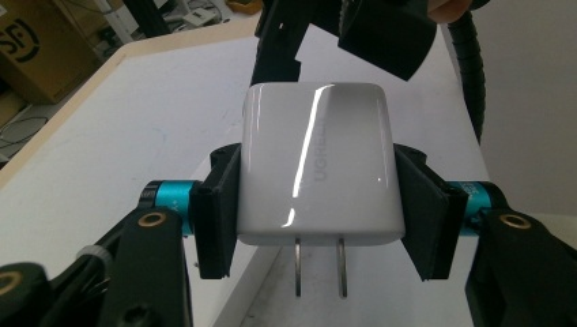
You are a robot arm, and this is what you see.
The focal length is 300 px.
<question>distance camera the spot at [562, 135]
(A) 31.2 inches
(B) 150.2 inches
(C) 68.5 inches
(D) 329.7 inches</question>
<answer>A</answer>
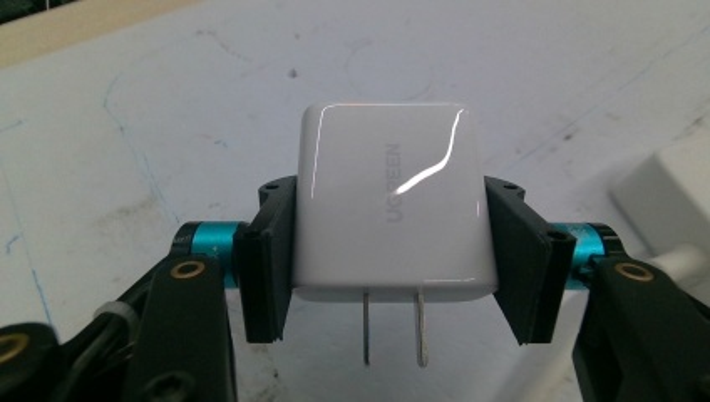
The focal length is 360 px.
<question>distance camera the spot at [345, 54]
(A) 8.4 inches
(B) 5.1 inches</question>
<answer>A</answer>
